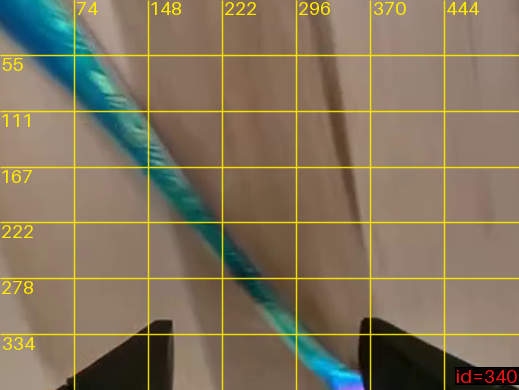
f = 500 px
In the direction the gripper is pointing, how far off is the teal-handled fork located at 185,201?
0.023 m
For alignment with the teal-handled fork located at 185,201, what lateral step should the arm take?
0.020 m left
